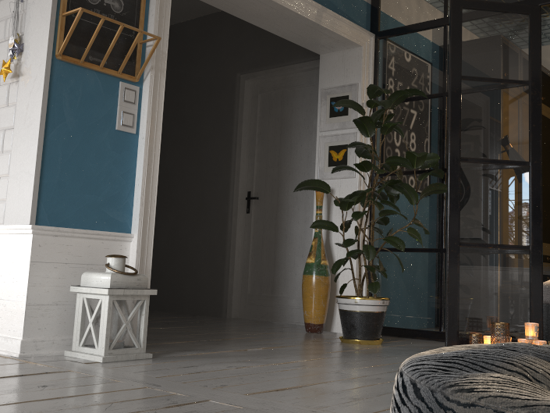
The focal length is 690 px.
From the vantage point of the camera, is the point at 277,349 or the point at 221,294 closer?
the point at 277,349

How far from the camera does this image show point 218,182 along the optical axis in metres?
6.63

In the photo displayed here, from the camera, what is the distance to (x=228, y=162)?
656cm

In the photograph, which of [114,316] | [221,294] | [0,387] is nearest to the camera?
[0,387]

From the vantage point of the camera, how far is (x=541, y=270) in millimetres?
4438

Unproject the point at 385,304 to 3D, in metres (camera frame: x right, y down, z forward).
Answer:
(0.71, 0.63, 4.46)

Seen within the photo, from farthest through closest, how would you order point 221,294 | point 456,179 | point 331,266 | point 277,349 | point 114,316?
point 221,294 > point 331,266 > point 456,179 > point 277,349 > point 114,316

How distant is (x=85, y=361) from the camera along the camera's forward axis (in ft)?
10.2

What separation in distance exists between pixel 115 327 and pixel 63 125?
101 cm

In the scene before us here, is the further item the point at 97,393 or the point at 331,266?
the point at 331,266

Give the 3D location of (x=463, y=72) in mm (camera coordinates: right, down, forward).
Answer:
(1260, -889, 4526)

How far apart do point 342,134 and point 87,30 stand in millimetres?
2441

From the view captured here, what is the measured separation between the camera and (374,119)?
4.81 metres

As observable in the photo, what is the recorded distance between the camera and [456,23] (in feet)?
14.9

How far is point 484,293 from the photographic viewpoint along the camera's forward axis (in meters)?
4.40

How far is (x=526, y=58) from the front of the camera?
457 cm

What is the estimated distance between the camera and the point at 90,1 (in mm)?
3494

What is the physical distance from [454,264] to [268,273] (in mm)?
2235

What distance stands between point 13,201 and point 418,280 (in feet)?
9.51

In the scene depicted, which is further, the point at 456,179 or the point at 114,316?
the point at 456,179

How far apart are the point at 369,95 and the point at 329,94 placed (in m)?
0.59

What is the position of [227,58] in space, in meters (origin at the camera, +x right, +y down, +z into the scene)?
(-0.47, -1.45, 6.73)

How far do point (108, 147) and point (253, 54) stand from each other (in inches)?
126
